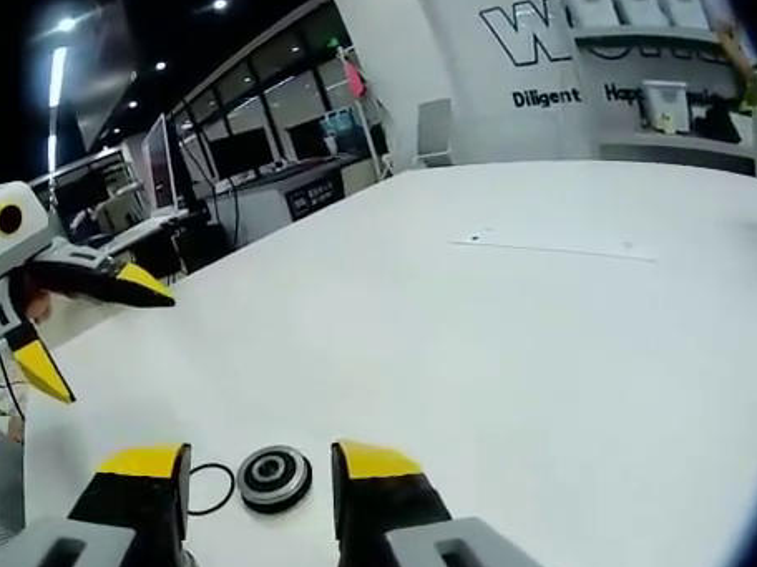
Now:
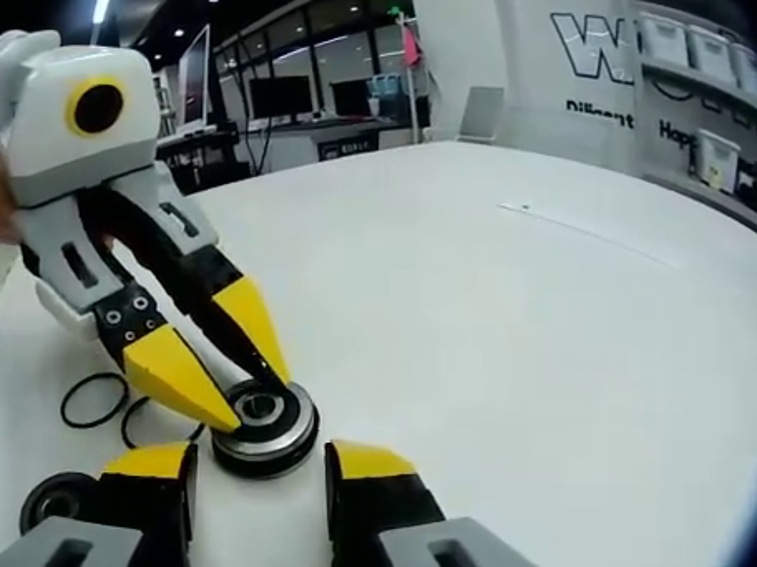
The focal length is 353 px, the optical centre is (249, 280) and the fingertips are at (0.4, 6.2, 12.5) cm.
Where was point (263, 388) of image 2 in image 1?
[269, 454]
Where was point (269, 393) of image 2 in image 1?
[274, 457]
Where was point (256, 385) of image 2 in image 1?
[264, 453]
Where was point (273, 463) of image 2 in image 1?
[283, 503]
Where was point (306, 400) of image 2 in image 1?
[301, 458]
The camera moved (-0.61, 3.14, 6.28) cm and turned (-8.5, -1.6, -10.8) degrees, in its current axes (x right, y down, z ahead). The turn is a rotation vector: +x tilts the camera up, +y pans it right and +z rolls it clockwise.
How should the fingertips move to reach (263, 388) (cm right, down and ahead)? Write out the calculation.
Same point in image 1: (269, 454)
Lens distortion: too large to triangulate
Depth ≈ 14.1 cm
Right of the camera ≈ 0.5 cm
Down from the camera ≈ 4.5 cm
From the fingertips = (right, down, depth) − fingertips = (0.5, 4.5, 14.1) − (0.4, 6.2, 12.5) = (0.1, -1.7, 1.6) cm
Between the fingers? no
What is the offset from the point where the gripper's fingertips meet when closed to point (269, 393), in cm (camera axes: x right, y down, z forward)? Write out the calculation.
Same point in image 1: (274, 457)
Lens distortion: too large to triangulate
Depth ≈ 13.7 cm
Right of the camera ≈ 0.8 cm
Down from the camera ≈ 4.6 cm
From the fingertips = (right, down, depth) − fingertips = (0.8, 4.6, 13.7) − (0.4, 6.2, 12.5) = (0.4, -1.6, 1.2) cm
Between the fingers? maybe
